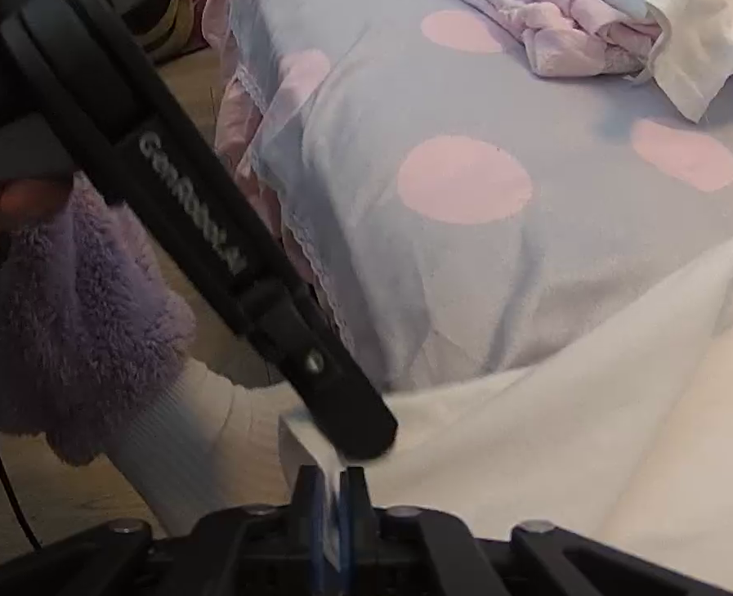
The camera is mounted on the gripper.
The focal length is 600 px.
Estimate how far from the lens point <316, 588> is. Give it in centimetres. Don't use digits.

nine centimetres

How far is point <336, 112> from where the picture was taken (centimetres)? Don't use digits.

thirty-seven centimetres

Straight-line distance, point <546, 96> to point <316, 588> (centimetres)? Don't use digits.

thirty-six centimetres

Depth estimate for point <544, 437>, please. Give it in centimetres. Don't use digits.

nineteen centimetres

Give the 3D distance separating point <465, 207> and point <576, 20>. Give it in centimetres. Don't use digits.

nineteen centimetres

